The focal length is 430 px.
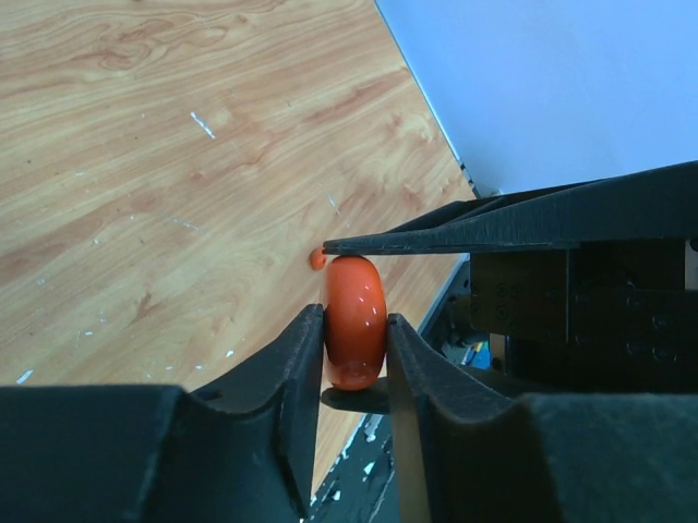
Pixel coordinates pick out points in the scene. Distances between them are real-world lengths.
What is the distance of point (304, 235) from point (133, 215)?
15.3cm

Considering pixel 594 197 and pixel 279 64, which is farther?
pixel 279 64

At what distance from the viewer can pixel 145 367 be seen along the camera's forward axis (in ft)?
0.91

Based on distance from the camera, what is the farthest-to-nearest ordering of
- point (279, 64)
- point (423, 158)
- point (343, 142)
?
point (423, 158) > point (343, 142) > point (279, 64)

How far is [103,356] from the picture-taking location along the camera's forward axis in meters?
0.26

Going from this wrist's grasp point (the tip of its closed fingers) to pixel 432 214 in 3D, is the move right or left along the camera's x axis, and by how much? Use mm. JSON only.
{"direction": "right", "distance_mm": 35}

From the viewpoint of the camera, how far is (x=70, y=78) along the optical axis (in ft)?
0.93

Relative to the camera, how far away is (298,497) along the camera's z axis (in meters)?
0.09

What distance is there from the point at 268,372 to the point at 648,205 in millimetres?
116

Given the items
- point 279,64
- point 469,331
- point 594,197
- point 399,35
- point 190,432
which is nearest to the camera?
point 190,432

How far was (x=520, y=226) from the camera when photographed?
0.453 ft

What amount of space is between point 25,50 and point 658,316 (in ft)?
1.21

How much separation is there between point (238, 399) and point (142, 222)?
26.5 cm

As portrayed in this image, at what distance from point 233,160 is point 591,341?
1.009ft

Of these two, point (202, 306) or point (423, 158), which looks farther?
point (423, 158)

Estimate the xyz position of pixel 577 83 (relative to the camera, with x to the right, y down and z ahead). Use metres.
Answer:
(0.318, -0.261, 0.605)

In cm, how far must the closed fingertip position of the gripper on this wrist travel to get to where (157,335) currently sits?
19.4

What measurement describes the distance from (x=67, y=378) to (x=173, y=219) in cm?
12.6

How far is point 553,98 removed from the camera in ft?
2.07

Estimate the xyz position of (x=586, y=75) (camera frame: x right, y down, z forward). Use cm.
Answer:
(32.5, -26.8, 59.4)

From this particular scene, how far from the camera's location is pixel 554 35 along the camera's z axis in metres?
0.59

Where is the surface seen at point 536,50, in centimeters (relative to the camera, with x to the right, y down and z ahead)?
(26.0, -31.0, 60.9)

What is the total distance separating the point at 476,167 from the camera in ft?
2.46

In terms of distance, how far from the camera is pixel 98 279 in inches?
10.59

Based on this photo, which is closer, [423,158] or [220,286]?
[220,286]

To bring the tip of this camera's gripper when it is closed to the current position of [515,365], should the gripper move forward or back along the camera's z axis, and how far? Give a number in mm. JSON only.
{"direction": "forward", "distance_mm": 40}

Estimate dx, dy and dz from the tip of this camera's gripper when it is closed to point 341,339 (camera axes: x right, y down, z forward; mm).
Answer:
(-4, 5, -14)
